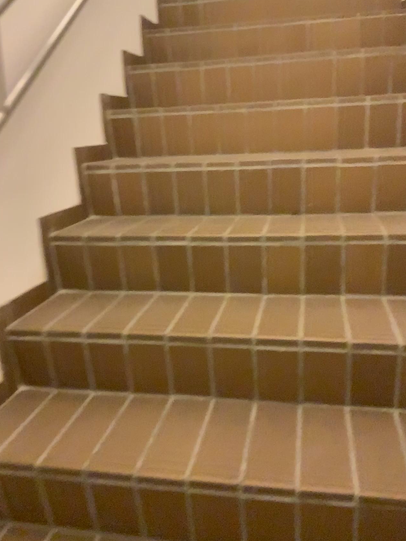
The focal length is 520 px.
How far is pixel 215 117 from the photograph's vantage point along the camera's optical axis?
1.95 metres

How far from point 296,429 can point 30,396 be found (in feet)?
2.24

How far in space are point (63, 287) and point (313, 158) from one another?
87 cm

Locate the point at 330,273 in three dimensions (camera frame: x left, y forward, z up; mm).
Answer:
(-348, 1405, -9)

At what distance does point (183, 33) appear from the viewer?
8.16ft

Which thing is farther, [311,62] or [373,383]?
[311,62]

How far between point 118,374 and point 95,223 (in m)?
0.55

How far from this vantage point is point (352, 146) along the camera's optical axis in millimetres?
1780

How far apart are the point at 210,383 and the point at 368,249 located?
0.55 metres

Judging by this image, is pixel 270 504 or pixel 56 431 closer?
pixel 270 504

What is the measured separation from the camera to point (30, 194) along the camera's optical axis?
148cm

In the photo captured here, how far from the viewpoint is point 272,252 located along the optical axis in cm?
141

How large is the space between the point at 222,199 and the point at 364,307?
0.59 meters

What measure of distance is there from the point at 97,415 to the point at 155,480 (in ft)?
0.91

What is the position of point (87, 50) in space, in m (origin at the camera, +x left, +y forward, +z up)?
(0.42, 1.86, 0.80)

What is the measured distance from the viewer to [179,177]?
1.69 m

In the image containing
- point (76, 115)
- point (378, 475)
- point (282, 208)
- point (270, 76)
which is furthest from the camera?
point (270, 76)

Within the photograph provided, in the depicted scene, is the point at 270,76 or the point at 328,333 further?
the point at 270,76

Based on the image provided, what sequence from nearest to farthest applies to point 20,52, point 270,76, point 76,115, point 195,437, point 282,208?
point 195,437 → point 20,52 → point 282,208 → point 76,115 → point 270,76

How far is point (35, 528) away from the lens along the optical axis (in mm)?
1136

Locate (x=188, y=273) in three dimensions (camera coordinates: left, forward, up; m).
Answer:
(0.04, 1.48, -0.01)

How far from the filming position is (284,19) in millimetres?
2459

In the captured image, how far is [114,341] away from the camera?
126 centimetres
